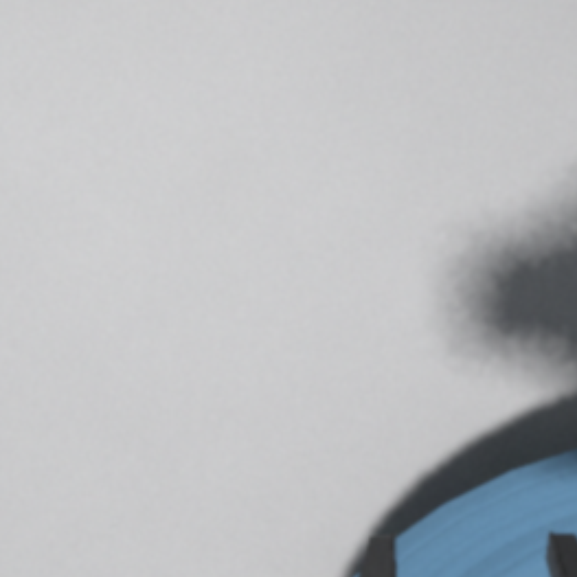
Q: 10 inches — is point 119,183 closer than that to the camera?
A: Yes.
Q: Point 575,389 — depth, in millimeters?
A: About 198 millimeters.
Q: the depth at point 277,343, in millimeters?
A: About 200 millimeters.
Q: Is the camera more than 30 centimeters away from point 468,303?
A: No.
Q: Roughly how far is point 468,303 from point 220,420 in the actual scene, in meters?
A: About 0.069 meters.
